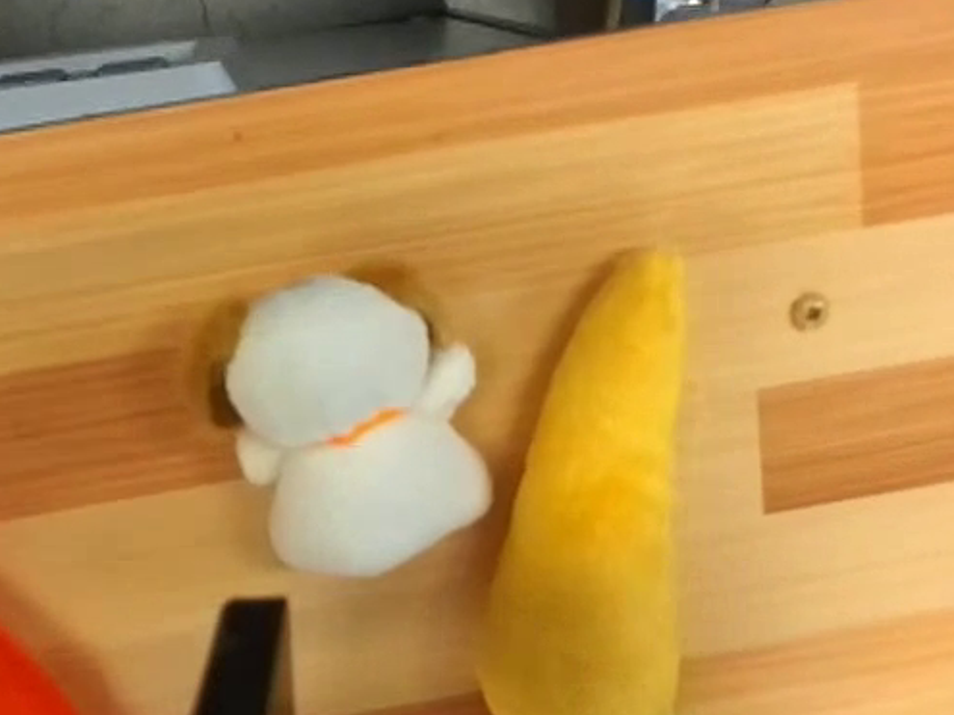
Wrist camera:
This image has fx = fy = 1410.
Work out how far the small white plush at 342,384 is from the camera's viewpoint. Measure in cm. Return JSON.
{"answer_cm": 26.0}
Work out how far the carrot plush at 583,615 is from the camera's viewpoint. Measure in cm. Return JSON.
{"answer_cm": 29.0}
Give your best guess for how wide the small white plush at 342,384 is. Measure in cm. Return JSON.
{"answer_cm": 4.5}
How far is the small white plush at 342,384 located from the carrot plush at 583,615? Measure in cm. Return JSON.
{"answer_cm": 7.2}
